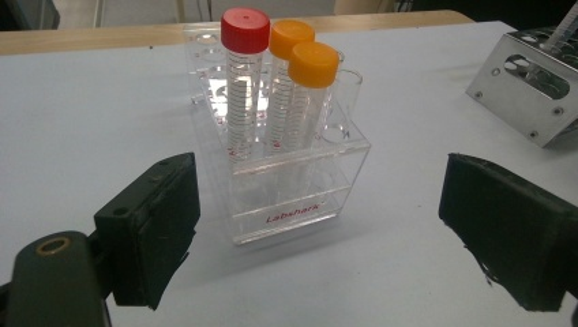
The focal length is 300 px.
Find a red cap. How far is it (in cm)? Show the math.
Pixel: (246, 25)
Endpoints: (221, 31), (269, 31)
Span in pixels = 269 − 221 = 48 px
Actual span ≈ 2.0 cm
Distance = focal length × actual span / span in pixels = 300 × 2.0 / 48 = 12.5 cm
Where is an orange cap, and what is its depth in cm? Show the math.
Pixel: (314, 60)
Endpoints: (289, 59), (336, 69)
Span in pixels = √((336 − 289)² + (69 − 59)²) = 48 px
Actual span ≈ 2.0 cm
Distance = focal length × actual span / span in pixels = 300 × 2.0 / 48 = 12.5 cm
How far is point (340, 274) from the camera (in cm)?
18.6
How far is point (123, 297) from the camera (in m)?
0.07
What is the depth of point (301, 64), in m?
0.12
